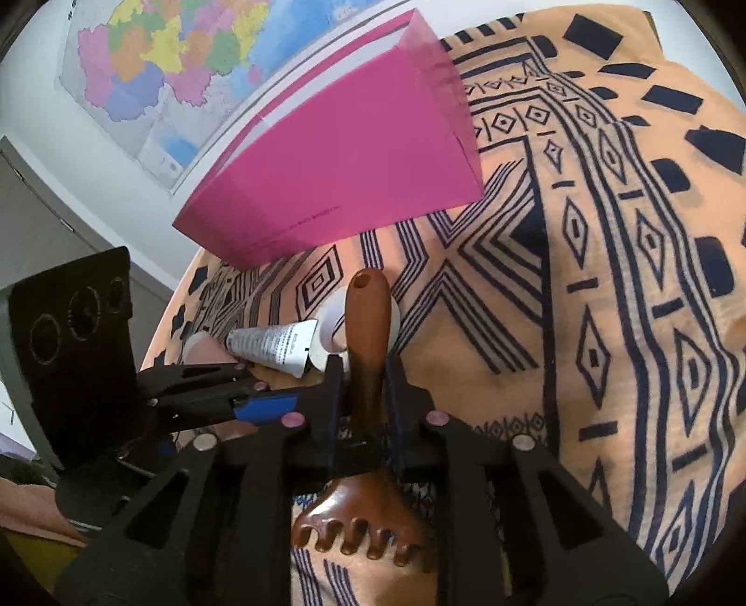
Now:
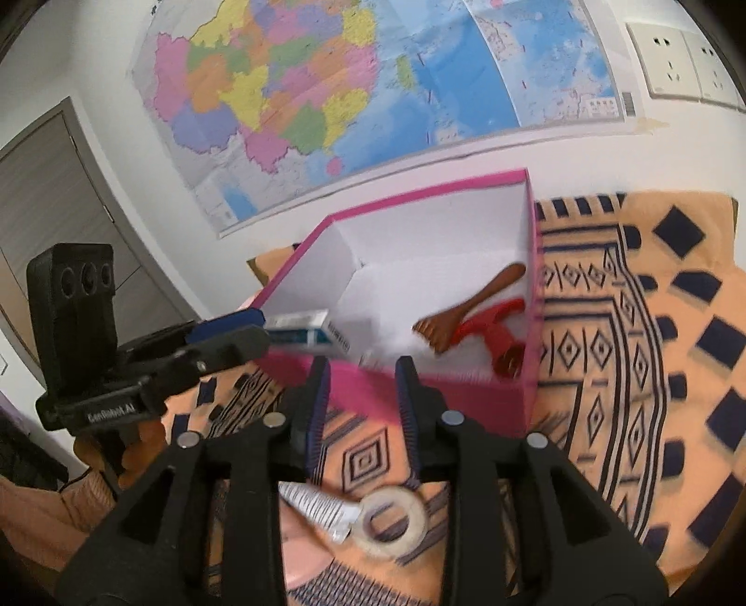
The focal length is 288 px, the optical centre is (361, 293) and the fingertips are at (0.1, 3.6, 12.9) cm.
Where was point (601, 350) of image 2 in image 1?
[538, 115]
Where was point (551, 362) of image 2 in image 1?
[488, 134]
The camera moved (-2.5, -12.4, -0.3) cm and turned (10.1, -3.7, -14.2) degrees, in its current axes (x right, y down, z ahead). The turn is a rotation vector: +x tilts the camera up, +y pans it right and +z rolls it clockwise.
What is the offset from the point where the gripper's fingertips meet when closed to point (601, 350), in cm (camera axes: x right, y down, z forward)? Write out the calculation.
In image 1: (538, 115)
Lens distortion: too large to triangulate
Depth ≈ 18.0 cm
Right of the camera ≈ 20.8 cm
Down from the camera ≈ 5.0 cm
From the fingertips = (right, down, depth) - fingertips = (20.8, 5.0, 18.0) - (0.1, 3.6, 12.9) = (20.7, 1.4, 5.1) cm
Between the fingers? no
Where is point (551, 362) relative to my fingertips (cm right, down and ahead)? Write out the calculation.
In image 1: (488, 134)
Lens distortion: too large to triangulate
Depth ≈ 20.4 cm
Right of the camera ≈ 16.4 cm
Down from the camera ≈ 6.0 cm
From the fingertips = (right, down, depth) - fingertips = (16.4, 6.0, 20.4) - (0.1, 3.6, 12.9) = (16.3, 2.4, 7.5) cm
Between the fingers? no
